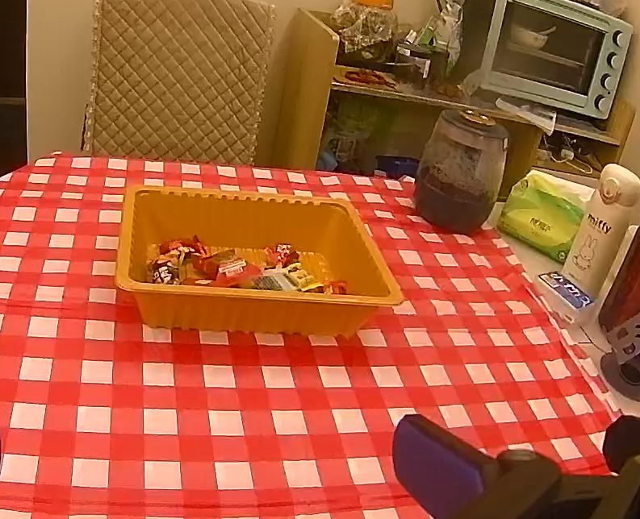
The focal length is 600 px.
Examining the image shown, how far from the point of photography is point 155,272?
1.991 feet

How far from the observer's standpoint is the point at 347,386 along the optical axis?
568 millimetres

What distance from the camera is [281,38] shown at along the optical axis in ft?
5.273

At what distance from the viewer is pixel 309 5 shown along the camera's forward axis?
1581 millimetres

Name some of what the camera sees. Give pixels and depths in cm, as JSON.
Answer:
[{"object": "orange plastic tray", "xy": [366, 259], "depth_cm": 66.3}, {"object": "red-and-white checked table", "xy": [198, 392], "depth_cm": 51.6}]

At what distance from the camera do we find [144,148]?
4.729ft

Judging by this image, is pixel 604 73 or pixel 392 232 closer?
pixel 392 232

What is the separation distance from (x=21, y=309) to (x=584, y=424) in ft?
1.972

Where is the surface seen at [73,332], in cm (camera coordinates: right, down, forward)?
(-23.4, 7.0, 53.9)

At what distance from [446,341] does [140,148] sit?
1040 millimetres

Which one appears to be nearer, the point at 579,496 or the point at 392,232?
the point at 579,496

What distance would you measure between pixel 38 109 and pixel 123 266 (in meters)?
1.275

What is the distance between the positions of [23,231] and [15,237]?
1.5 cm

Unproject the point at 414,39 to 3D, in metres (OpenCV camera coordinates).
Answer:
(0.292, -0.628, 1.655)

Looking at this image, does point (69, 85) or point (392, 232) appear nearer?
point (392, 232)

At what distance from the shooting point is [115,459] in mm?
432

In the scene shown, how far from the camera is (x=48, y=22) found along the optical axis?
4.739 ft

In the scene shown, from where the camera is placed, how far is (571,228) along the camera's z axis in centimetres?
88.6
